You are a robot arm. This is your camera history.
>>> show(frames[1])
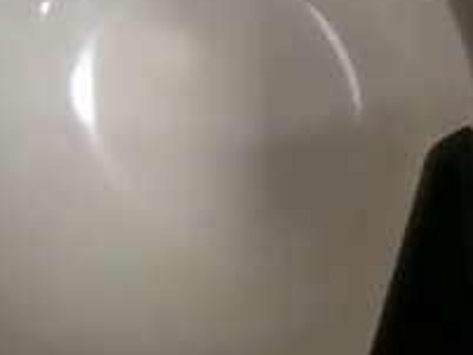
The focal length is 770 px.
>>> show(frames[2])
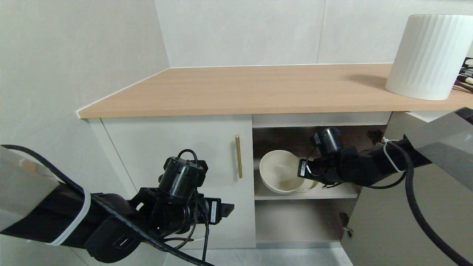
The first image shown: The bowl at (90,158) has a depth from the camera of 0.227 m.
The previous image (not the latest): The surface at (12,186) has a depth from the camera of 0.225 m.
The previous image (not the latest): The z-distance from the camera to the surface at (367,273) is 0.188 m.
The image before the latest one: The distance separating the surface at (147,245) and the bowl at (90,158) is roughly 0.029 m.
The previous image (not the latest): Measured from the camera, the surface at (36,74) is 0.224 m away.
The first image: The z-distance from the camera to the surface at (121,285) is 0.218 m.
